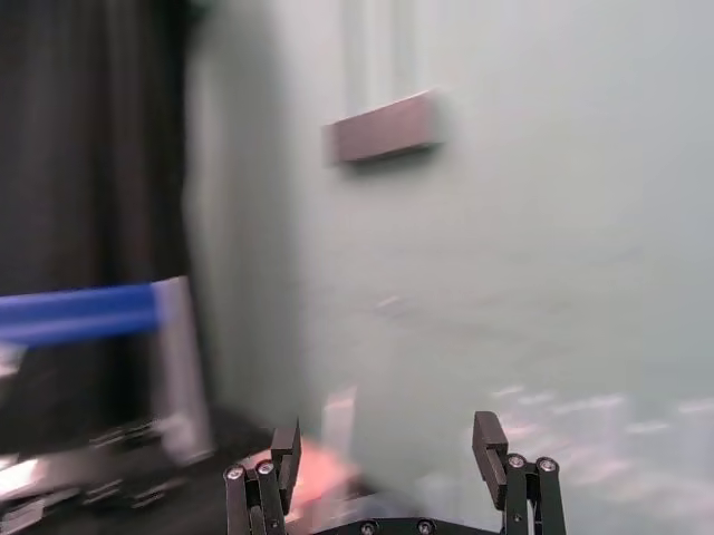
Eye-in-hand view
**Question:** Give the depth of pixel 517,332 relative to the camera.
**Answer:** 70.9 centimeters

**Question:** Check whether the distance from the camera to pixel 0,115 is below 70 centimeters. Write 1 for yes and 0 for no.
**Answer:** 0

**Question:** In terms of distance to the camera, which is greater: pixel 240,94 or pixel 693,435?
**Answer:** pixel 240,94

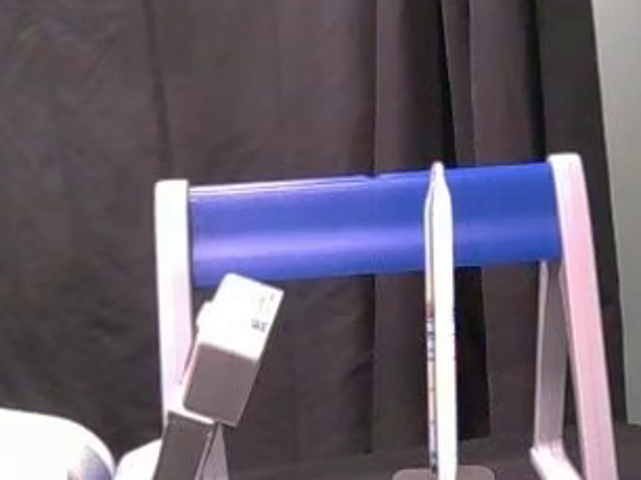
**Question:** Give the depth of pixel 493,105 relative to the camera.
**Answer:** 90.4 centimeters

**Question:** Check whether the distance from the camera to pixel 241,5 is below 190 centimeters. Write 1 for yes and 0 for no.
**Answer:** 1

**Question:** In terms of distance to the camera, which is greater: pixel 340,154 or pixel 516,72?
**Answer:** pixel 340,154

